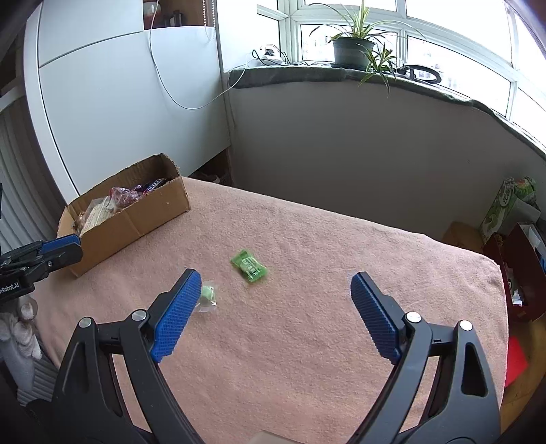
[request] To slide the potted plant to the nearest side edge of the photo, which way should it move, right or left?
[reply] right
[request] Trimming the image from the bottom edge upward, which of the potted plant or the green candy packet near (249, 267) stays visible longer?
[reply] the potted plant
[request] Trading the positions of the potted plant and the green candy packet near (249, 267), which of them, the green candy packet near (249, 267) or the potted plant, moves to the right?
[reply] the green candy packet
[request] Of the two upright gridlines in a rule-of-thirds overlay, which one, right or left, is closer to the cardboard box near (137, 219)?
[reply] left
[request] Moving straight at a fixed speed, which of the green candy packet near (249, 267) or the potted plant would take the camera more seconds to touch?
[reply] the potted plant
